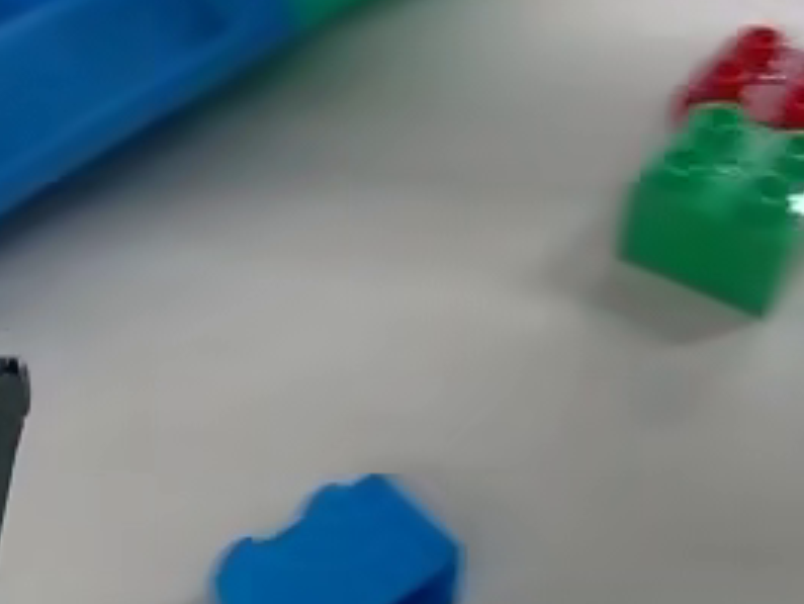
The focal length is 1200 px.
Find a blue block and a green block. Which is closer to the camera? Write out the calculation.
Blue block: pixel (320, 602), depth: about 17.0 cm
Green block: pixel (723, 213), depth: about 22.5 cm
Compare the depths: 17.0 < 22.5
Closer to the camera: blue block
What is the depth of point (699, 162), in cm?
23.4
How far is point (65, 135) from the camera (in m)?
0.221
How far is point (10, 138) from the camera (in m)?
0.216
